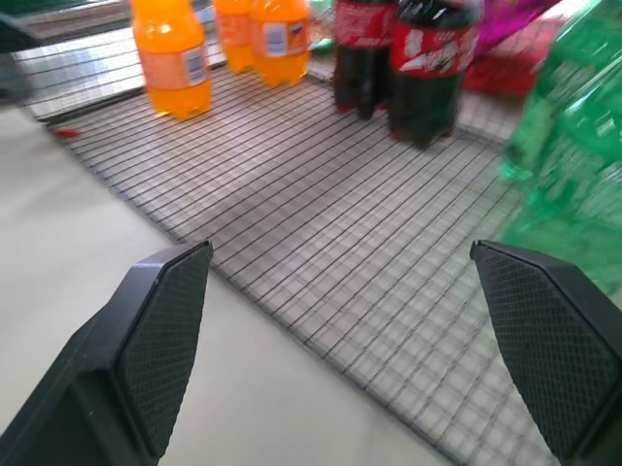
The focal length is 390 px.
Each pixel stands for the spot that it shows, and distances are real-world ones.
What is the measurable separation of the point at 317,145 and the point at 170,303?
0.974 feet

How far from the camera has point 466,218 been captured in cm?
28.2

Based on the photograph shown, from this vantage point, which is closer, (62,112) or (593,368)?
(593,368)

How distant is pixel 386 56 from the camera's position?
1.089 feet

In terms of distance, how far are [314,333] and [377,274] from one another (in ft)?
0.194

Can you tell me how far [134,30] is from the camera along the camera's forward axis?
33.5cm

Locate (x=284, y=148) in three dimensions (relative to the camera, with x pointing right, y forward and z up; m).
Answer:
(-0.020, 0.351, 0.076)

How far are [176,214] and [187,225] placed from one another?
16 mm

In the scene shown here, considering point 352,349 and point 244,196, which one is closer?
point 352,349

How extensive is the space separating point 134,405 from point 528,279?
0.255 ft

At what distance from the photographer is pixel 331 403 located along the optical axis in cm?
18.1

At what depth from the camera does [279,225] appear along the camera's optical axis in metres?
0.274

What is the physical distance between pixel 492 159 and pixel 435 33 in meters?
0.124

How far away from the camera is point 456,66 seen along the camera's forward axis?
11.64 inches

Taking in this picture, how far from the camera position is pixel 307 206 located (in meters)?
0.290

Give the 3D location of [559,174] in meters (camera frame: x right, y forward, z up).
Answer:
(0.116, 0.175, 0.026)

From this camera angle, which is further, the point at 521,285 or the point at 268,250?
the point at 268,250

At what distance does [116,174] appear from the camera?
31.7 centimetres

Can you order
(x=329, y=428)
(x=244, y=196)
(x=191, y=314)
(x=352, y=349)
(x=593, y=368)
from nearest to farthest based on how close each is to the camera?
(x=593, y=368)
(x=191, y=314)
(x=329, y=428)
(x=352, y=349)
(x=244, y=196)

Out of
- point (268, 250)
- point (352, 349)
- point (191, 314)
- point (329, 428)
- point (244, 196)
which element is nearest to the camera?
point (191, 314)

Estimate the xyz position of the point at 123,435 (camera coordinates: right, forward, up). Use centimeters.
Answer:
(-3.0, 6.2, -3.3)

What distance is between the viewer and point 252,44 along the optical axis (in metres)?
0.416

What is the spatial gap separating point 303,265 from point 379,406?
0.097 meters
